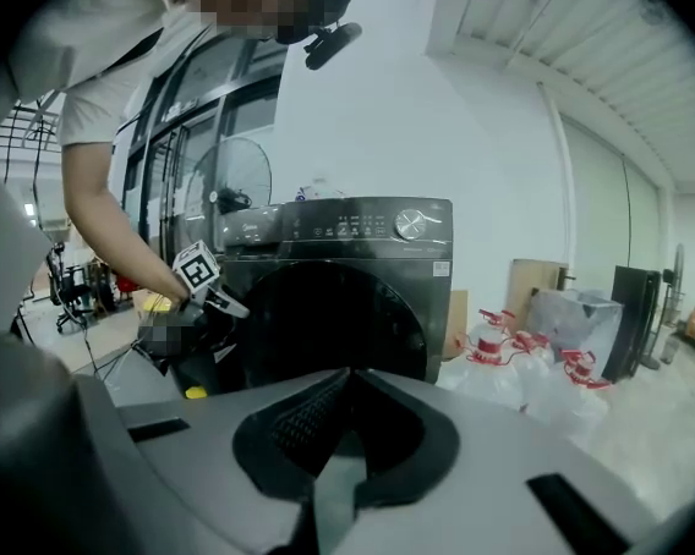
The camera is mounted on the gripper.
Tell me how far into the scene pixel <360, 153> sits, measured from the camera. 111 centimeters.
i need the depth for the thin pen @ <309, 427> No thin pen in view, so I can't say.
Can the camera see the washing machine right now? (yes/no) Yes.
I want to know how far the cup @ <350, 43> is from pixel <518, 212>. I can't see the cup here.
